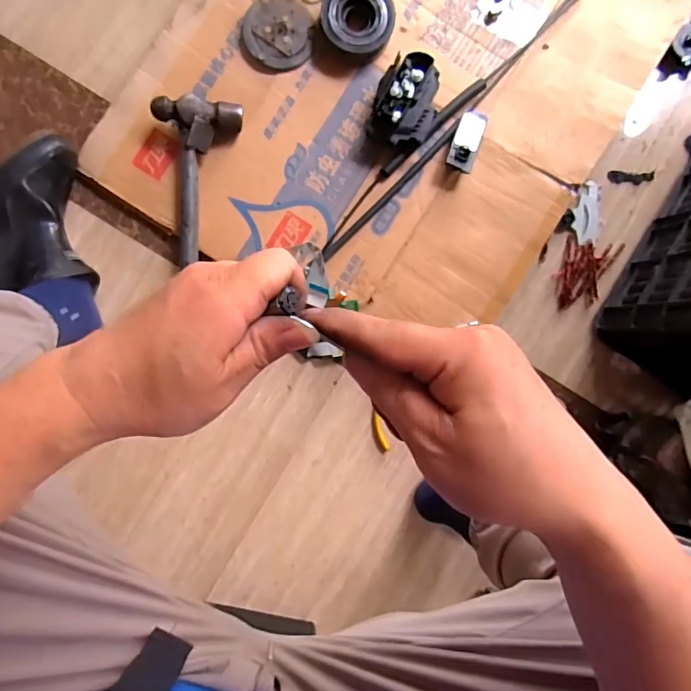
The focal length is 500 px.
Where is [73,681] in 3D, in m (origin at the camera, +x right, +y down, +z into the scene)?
(-0.185, 0.227, 0.338)

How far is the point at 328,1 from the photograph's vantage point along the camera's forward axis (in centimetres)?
68.0

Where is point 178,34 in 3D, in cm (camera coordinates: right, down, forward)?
(-24.1, -44.9, 70.2)

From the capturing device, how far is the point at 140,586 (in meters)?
0.386

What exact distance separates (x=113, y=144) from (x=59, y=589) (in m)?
0.591

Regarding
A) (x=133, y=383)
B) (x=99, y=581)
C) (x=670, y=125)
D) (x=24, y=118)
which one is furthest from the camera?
(x=670, y=125)

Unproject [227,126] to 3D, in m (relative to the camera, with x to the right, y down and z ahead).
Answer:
(-0.165, -0.305, 0.683)

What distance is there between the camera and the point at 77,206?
0.699 m

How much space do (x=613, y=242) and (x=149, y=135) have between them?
2.317 ft

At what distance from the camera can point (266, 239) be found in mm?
716

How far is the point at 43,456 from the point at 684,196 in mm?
867

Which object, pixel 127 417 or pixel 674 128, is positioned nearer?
pixel 127 417

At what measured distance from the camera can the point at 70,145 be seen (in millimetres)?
698

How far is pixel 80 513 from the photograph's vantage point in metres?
0.684

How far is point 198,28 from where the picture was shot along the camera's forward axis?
703 millimetres

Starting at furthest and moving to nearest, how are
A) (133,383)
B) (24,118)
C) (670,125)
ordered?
(670,125) → (24,118) → (133,383)

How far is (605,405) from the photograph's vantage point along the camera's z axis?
0.794m

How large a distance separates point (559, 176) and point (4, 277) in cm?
78.0

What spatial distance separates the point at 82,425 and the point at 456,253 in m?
0.603

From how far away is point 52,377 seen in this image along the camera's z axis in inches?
9.02

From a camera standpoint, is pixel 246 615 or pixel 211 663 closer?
pixel 211 663

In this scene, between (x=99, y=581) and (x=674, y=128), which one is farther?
(x=674, y=128)

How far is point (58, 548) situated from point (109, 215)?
51.8 centimetres
